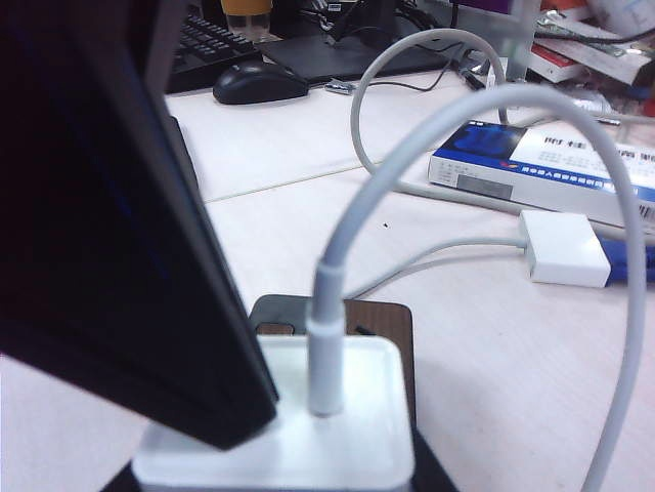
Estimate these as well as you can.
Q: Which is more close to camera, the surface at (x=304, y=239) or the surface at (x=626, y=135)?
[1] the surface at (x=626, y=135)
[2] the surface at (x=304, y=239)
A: [2]
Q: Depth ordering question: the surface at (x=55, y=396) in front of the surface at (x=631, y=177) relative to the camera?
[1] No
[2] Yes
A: [2]
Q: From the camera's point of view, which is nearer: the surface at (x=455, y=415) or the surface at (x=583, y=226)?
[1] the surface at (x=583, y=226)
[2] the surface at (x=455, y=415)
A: [2]
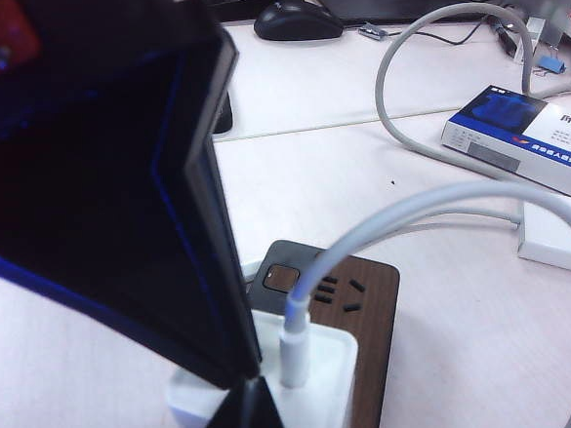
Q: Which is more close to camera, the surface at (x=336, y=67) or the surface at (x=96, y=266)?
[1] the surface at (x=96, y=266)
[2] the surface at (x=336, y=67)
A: [1]
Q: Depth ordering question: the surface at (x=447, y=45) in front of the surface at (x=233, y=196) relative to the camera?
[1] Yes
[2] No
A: [2]
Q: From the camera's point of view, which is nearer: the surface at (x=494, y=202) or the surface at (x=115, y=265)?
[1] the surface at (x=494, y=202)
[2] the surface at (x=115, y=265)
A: [2]
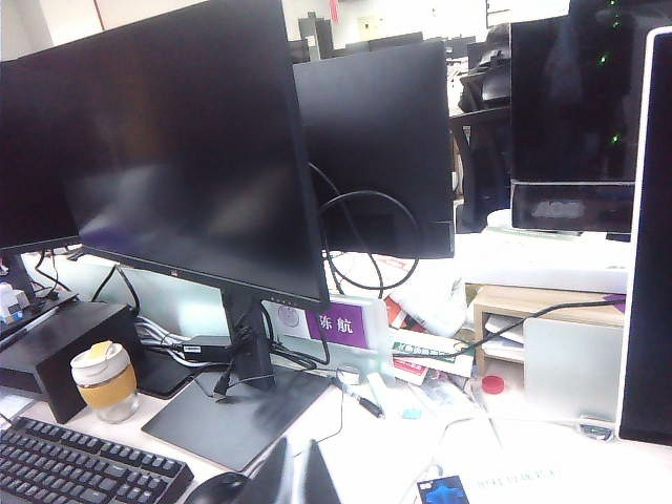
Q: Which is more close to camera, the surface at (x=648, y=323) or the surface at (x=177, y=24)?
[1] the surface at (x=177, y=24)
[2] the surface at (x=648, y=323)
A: [2]
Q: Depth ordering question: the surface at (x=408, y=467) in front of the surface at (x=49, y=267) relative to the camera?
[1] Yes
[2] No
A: [1]
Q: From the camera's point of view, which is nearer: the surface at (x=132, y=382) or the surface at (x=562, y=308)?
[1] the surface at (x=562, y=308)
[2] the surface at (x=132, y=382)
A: [1]
